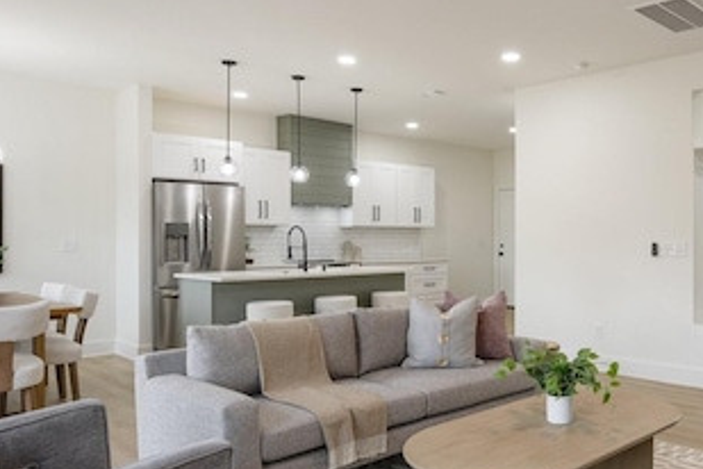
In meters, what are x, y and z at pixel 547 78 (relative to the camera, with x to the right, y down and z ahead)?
(1.95, -1.54, 5.89)

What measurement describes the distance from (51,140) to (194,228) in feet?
5.18

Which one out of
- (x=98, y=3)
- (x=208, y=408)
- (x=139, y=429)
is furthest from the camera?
(x=98, y=3)

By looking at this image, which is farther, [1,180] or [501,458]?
[1,180]

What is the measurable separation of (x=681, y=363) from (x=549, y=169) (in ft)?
7.41

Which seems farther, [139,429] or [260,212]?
[260,212]

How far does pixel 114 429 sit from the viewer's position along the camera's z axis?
444 cm

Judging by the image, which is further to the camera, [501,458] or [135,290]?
[135,290]

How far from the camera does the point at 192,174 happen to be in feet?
24.2

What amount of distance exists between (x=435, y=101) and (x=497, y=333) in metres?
3.90

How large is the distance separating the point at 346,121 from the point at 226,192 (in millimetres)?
2108

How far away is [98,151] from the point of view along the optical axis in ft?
24.2

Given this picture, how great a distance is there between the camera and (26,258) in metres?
6.96

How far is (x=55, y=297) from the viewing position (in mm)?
5911

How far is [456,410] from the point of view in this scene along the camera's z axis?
3.48 metres

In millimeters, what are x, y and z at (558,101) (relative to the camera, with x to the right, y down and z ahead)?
(2080, -1334, 5931)

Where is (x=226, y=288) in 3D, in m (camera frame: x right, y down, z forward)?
(-0.99, 0.46, 5.64)

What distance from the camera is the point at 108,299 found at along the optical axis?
7.44m

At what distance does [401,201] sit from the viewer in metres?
9.38

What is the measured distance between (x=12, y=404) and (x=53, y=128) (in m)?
2.85

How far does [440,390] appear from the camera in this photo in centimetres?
342

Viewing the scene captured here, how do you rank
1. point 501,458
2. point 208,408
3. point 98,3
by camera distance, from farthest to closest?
1. point 98,3
2. point 208,408
3. point 501,458

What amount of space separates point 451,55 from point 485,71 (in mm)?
616
